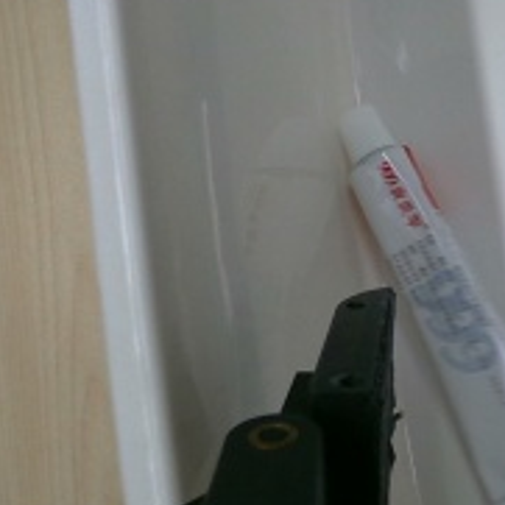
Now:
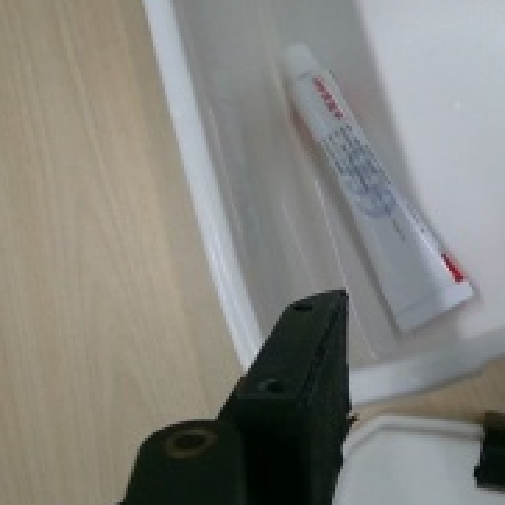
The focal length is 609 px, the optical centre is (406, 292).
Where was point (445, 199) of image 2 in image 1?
out of view
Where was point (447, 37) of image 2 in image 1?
out of view
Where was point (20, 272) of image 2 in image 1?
[2, 343]
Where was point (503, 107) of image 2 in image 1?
out of view
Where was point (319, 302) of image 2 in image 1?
on the gripper
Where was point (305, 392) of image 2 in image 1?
on the gripper
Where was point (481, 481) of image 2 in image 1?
out of view
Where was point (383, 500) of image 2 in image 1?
out of view
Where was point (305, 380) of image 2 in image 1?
on the gripper
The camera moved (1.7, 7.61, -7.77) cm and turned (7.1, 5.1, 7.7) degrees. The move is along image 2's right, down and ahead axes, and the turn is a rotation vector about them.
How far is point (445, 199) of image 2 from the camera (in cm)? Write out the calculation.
Same point in image 1: out of view, so can't triangulate
Depth ~ 27.6 cm
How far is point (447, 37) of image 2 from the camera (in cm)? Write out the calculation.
Same point in image 1: out of view, so can't triangulate
Depth ~ 28.9 cm
